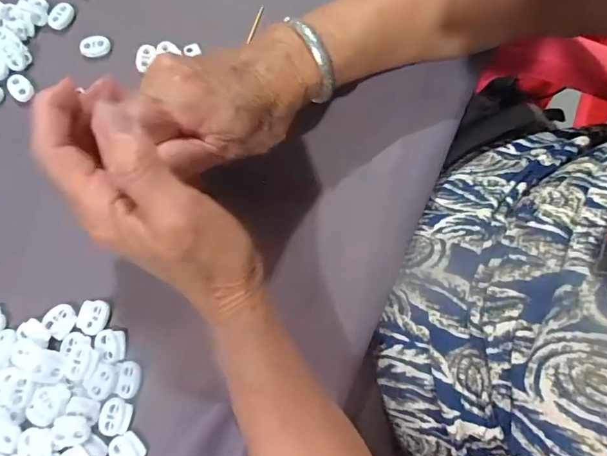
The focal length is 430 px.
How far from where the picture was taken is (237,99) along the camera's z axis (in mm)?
213

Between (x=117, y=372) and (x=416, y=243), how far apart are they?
0.226 meters

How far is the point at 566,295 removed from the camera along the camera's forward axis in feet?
0.740

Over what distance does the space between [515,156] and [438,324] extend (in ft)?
0.467

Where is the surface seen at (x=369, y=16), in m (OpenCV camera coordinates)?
(0.040, -0.131, 0.260)

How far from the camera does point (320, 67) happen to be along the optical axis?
0.822 feet

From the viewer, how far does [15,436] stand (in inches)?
10.13

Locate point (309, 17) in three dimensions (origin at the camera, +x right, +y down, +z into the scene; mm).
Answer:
(3, -130, 258)

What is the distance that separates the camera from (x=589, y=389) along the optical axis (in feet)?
0.656

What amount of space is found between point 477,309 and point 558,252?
2.24 inches

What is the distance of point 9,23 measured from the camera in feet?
0.986

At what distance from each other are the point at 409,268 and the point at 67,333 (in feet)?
0.791

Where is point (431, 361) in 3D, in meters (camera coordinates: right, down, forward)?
(0.085, 0.089, 0.301)

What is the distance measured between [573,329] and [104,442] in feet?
0.890

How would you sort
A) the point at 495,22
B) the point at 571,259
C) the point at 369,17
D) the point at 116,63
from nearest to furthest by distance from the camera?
1. the point at 571,259
2. the point at 369,17
3. the point at 495,22
4. the point at 116,63

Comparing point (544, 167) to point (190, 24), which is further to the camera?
point (190, 24)

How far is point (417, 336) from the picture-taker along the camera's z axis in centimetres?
31.1

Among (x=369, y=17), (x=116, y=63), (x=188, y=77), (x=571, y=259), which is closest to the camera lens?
(x=188, y=77)

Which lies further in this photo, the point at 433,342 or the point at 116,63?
the point at 116,63

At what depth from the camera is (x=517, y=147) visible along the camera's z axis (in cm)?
34.1

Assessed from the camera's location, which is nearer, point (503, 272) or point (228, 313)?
point (228, 313)

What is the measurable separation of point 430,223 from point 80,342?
0.258 metres

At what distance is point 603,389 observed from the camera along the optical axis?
19.6 cm
